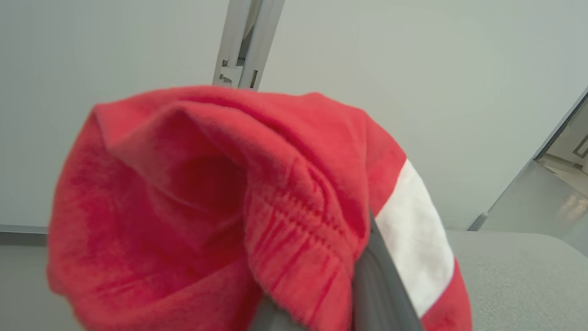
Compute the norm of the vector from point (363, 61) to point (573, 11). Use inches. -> Just about 21.3 in.
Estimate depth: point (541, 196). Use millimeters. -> Its depth is about 2539 mm.
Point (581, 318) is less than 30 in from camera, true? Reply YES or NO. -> YES
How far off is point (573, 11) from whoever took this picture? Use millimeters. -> I'd say 629 mm.
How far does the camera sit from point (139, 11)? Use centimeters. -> Depth: 50.9 cm.
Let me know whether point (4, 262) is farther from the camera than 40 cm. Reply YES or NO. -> YES
